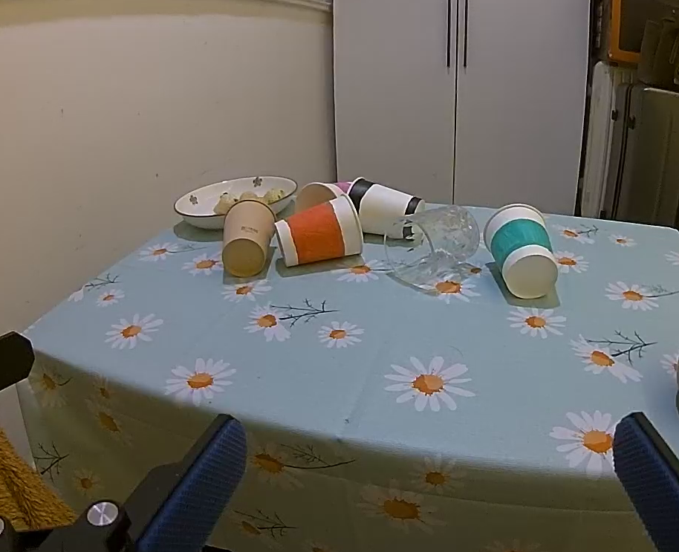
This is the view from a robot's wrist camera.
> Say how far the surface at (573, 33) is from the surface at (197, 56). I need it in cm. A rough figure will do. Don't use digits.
one hundred thirty-two centimetres
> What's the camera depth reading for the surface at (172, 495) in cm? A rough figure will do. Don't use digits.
eight centimetres
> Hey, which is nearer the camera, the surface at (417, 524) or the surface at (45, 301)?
the surface at (417, 524)
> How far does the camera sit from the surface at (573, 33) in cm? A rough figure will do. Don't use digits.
one hundred thirty-seven centimetres
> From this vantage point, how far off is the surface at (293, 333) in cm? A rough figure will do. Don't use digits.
forty-two centimetres
